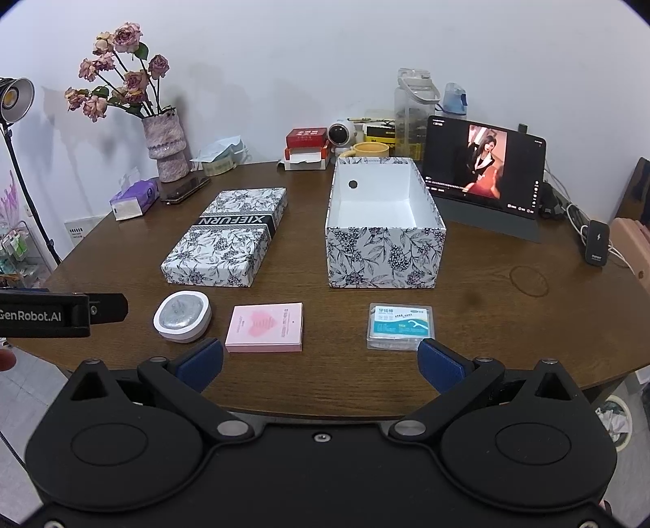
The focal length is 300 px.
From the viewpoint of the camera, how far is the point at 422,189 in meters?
0.479

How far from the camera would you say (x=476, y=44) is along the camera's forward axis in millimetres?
611

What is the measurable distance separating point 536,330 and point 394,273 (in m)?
0.225

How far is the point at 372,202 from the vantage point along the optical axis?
2.057 ft

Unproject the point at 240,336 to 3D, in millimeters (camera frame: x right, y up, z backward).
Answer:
(-97, -87, -356)

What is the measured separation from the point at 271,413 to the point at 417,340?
18.2cm

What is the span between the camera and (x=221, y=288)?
454mm

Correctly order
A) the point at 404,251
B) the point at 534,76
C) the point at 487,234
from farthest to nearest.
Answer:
the point at 534,76, the point at 487,234, the point at 404,251

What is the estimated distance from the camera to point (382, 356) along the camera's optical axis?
1.109 feet

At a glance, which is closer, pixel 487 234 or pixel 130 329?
pixel 130 329

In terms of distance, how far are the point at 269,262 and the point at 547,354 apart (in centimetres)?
44.6

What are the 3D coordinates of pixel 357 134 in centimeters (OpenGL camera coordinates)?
(11.0, 38.1, -82.0)

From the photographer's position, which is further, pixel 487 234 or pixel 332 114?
pixel 332 114

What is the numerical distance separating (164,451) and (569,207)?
0.806 meters

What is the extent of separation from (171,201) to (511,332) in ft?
2.621

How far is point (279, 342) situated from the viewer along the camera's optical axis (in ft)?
1.133

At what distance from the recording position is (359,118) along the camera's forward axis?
80.6 centimetres

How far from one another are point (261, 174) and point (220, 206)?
0.863 ft

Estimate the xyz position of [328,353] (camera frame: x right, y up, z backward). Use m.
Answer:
(0.010, -0.105, -0.349)

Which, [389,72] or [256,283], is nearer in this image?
[256,283]

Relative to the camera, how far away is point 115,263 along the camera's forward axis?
540mm

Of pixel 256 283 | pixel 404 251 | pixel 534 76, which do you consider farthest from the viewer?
pixel 534 76

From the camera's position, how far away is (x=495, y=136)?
1.783 ft
